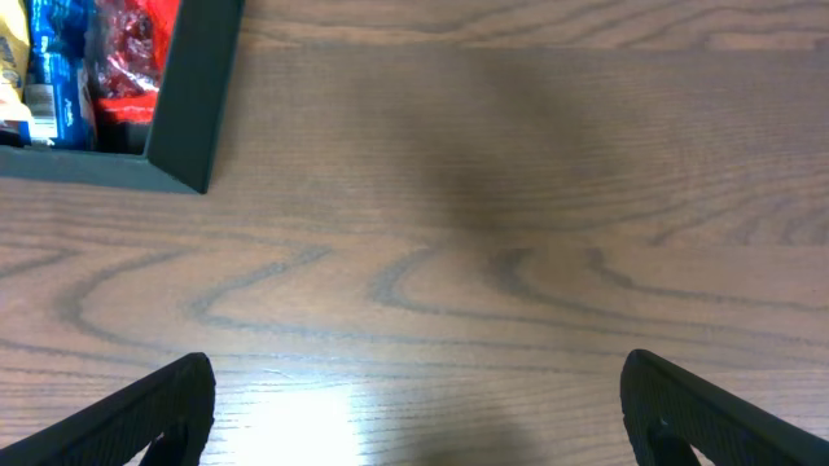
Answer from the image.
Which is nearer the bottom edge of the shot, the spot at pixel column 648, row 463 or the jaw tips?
The spot at pixel column 648, row 463 is nearer the bottom of the shot than the jaw tips.
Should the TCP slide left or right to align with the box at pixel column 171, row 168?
Left, no doubt.
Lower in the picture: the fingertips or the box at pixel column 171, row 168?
The fingertips are lower in the picture.
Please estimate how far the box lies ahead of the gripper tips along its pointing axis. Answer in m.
Roughly 0.202 meters ahead of the tips.
